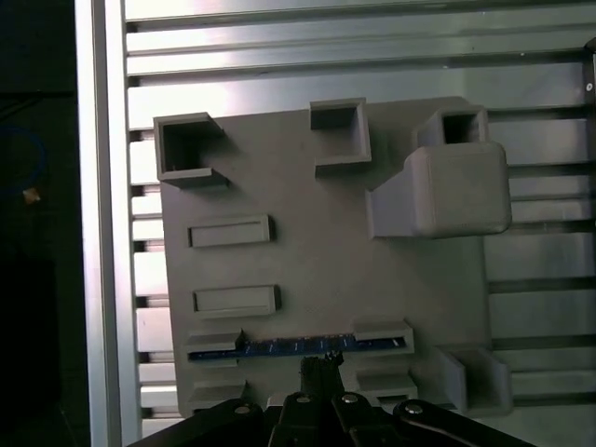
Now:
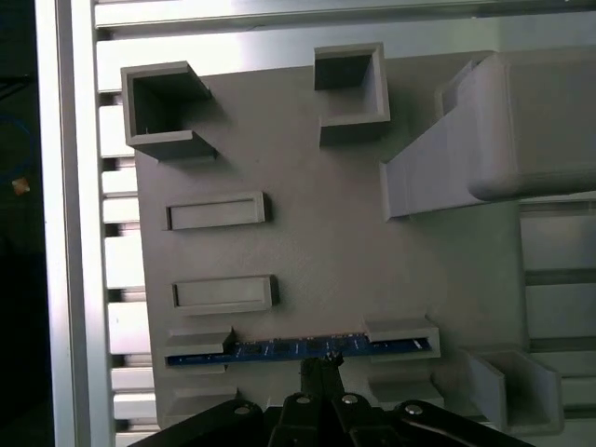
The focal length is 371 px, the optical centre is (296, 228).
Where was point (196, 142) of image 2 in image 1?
[214, 176]
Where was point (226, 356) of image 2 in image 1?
[238, 352]
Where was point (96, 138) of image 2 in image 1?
[126, 169]
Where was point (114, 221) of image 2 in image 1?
[141, 239]
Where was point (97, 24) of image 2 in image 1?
[128, 73]
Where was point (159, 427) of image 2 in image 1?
[179, 415]
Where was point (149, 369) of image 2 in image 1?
[171, 364]
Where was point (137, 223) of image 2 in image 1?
[161, 240]
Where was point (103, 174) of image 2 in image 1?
[132, 199]
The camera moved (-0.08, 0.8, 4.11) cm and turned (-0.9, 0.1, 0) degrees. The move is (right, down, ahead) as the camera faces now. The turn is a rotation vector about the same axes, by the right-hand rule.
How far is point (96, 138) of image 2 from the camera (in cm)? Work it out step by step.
In image 1: (126, 169)
Lens distortion: small
With the camera's turn undone = (126, 169) rotated by (0.9, -0.1, 0) degrees = (125, 163)
Shift in x = 125 - 96 = 29 px
Pixels from centre = 125 - 296 = -171 px
Depth = (focal length * move right - pixels from centre * move ahead) / shift = (371 * (-0.08) - (-171) * 4.11) / 29 = (-29.68 - (-702.81)) / 29 = 673.13 / 29 = 23.2 cm
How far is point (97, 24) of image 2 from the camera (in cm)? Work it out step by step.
In image 1: (128, 73)
Lens distortion: small
With the camera's turn undone = (128, 73) rotated by (0.9, -0.1, 0) degrees = (126, 66)
Shift in y = 66 - 24 = 42 px
Pixels from centre = 66 - 228 = -162 px
Depth = (focal length * move down - pixels from centre * move ahead) / shift = (371 * 0.8 - (-162) * 4.11) / 42 = (296.8 - (-665.82)) / 42 = 962.62 / 42 = 22.9 cm
